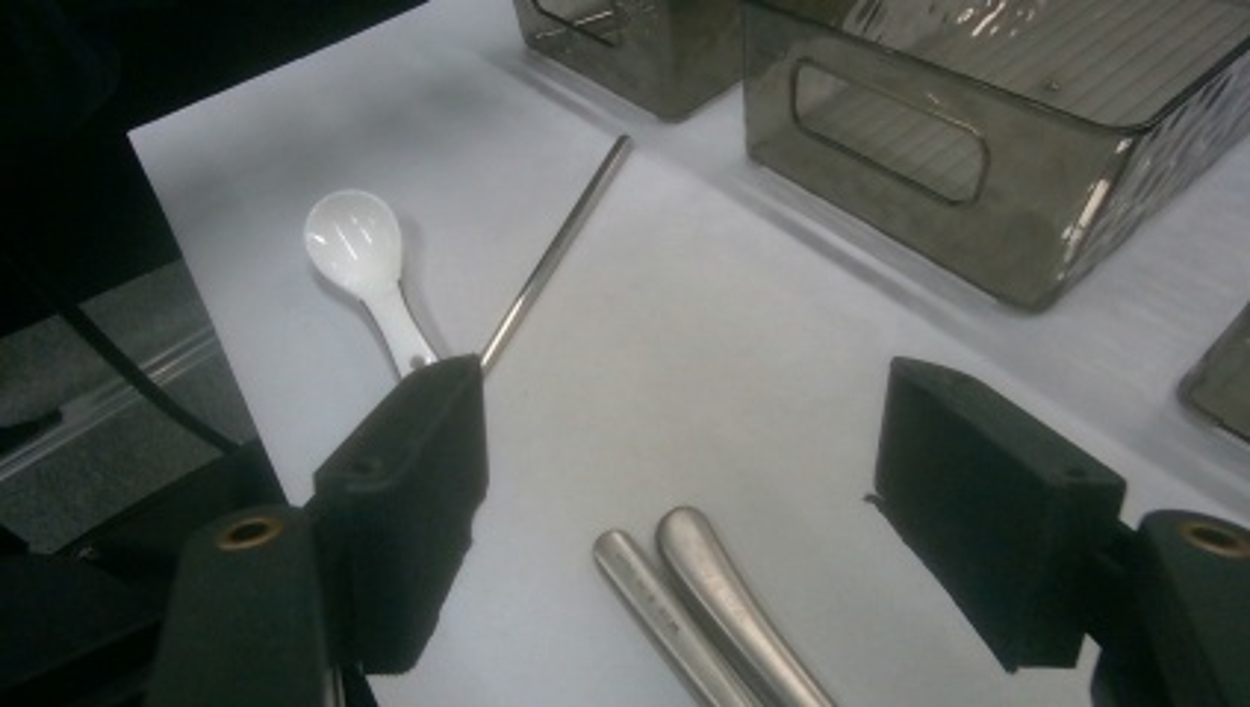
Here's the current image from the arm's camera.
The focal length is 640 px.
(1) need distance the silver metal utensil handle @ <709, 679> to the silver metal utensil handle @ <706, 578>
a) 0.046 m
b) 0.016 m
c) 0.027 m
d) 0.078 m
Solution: c
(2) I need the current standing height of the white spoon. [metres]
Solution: 0.020 m
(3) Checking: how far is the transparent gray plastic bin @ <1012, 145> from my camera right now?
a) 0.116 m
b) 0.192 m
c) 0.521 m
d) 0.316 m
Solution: b
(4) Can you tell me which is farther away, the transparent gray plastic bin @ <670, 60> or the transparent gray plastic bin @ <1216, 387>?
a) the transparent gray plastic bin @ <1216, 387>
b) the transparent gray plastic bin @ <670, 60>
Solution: b
